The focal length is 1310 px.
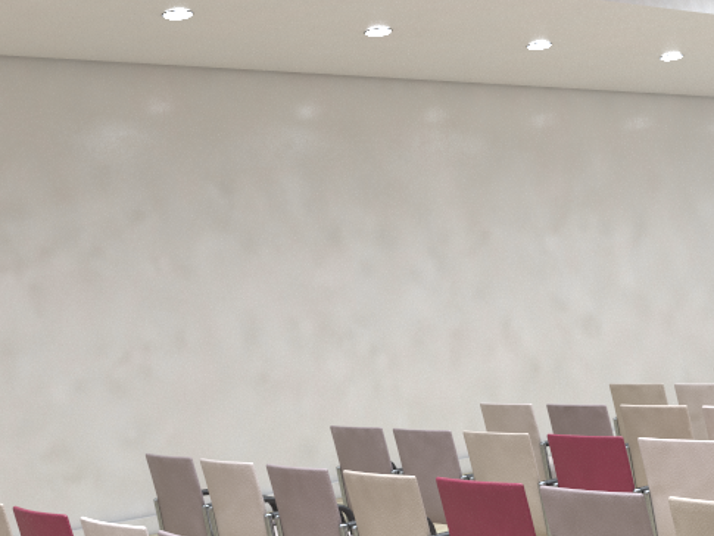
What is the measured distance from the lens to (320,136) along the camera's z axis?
10.9m

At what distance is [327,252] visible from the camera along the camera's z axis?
10.8 m

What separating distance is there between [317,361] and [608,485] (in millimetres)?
4944

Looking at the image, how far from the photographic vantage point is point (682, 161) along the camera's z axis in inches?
551

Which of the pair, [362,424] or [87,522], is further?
[362,424]

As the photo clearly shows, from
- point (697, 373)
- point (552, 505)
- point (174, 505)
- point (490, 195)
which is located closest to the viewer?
point (552, 505)

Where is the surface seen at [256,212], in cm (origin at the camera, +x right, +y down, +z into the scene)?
(-80, -44, 1042)

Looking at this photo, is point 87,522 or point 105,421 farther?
point 105,421

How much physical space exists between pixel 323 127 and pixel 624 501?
6.99 m

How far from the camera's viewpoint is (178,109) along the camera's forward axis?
1002cm

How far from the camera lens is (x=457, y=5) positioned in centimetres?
875

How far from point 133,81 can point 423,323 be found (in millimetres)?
3397

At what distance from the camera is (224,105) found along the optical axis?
10298 mm

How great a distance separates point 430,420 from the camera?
37.6 ft

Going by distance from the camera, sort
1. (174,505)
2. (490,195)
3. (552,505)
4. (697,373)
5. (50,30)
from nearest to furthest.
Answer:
1. (552,505)
2. (174,505)
3. (50,30)
4. (490,195)
5. (697,373)

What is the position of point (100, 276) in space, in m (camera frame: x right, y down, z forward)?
(-1.88, 0.06, 9.49)

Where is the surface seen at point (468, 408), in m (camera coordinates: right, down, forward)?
(1.00, 1.26, 11.76)

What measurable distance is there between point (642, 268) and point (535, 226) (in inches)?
63.5

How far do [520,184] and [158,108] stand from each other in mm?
3956

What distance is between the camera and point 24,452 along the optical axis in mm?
9000

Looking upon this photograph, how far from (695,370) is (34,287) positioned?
758 centimetres

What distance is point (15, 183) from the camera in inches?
359

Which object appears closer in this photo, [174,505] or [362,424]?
[174,505]
